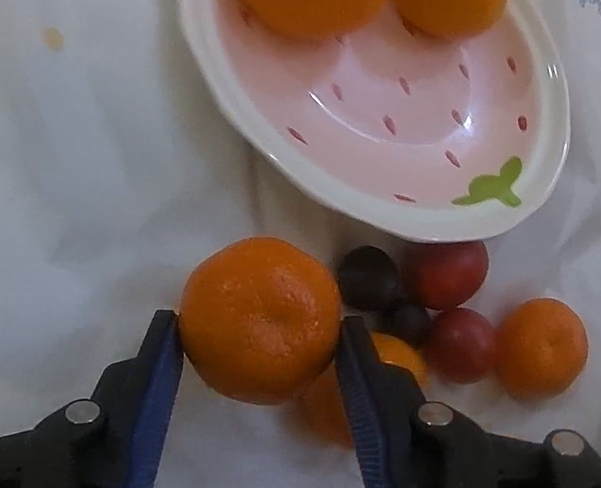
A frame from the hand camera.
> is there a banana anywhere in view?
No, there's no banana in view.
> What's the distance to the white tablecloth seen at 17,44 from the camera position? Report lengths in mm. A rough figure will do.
Depth: 125 millimetres.
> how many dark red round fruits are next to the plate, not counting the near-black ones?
two
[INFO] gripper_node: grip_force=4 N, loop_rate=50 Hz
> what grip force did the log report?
4 N
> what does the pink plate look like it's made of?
glazed ceramic, by the look of it
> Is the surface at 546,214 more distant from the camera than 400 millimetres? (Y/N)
N
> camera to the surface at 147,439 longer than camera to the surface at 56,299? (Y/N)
N
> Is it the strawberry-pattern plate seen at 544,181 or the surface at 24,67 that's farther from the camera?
It would be the strawberry-pattern plate seen at 544,181.
